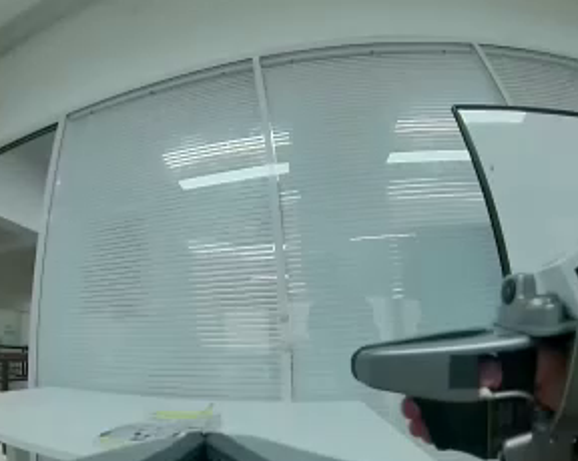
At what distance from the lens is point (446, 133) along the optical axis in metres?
1.191

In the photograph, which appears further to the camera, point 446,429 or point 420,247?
point 420,247

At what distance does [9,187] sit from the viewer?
5.571 feet

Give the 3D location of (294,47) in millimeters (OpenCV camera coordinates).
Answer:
(58, -845, 1358)

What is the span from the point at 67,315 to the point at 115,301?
10.00 inches

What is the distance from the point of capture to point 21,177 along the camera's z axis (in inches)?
65.69

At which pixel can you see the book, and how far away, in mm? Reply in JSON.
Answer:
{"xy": [157, 427], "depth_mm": 470}

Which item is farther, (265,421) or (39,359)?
(39,359)

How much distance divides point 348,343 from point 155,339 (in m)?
0.671

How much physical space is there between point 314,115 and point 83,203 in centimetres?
107.9

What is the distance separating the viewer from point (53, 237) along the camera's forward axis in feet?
3.686

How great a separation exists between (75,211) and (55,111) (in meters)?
0.747

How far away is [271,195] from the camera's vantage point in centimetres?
113.9

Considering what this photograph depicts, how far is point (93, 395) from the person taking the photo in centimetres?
77.4

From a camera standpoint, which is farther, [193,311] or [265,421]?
[193,311]

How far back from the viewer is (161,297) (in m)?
1.020

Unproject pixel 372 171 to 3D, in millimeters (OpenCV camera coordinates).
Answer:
(305, -216, 1149)

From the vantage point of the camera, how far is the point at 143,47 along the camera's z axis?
1490mm
